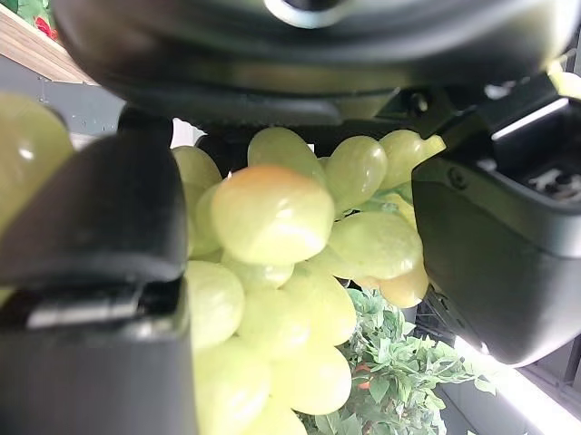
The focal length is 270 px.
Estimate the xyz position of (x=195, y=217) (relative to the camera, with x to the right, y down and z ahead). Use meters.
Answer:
(-0.028, -0.002, 0.072)

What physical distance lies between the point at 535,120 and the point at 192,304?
0.262 feet

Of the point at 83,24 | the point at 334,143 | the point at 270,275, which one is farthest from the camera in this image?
the point at 334,143

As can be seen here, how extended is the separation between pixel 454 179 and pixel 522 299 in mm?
35

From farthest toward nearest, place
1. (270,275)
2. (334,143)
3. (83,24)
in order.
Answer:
(334,143) > (270,275) > (83,24)

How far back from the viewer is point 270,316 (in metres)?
0.074

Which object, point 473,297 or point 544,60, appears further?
point 473,297

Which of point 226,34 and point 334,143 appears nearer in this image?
point 226,34

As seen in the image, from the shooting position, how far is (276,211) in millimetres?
61

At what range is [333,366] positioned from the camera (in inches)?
3.41

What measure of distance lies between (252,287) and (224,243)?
0.016 meters

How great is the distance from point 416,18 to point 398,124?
0.117 feet

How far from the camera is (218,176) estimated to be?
0.087 meters

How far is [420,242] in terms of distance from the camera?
8.6 centimetres

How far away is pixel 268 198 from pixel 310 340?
0.050m

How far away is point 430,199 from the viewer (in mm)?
76

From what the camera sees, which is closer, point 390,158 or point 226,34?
point 226,34

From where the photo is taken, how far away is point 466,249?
7.5 centimetres

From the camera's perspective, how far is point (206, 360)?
0.216ft

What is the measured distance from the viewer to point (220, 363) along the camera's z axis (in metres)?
0.067

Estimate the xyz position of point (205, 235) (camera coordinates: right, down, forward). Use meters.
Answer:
(-0.026, 0.002, 0.072)

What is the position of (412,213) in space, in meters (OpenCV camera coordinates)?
(0.035, -0.004, 0.089)
